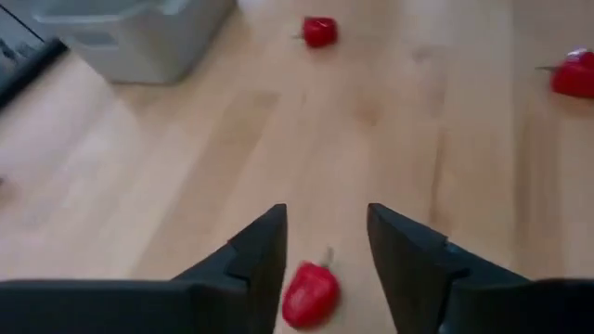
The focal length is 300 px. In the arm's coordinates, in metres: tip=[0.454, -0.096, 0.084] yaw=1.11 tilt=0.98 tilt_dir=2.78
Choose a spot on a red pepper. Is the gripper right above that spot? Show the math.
Red pepper: pixel (312, 295)
Spot straight below the gripper: (336, 278)
Error right in the image: about -0.013 m
Error up in the image: about -0.010 m
Image right, in the arm's axes = (cos(yaw), sin(yaw)) = (cos(1.11), sin(1.11)) = (0.445, 0.896)
Image up, in the arm's axes = (-sin(yaw), cos(yaw)) = (-0.896, 0.445)
Move = error right * image right + error up * image up = -0.013 * (0.445, 0.896) + (-0.010) * (-0.896, 0.445) = (0.003, -0.016) m
Goal = tip + move = (0.454, -0.096) + (0.003, -0.016) = (0.457, -0.112) m
Length of the move = sqrt(0.003^2 + (-0.016)^2) = 0.016 m
Lined up (within 0.02 m)? 0.016 < 0.02, so yes
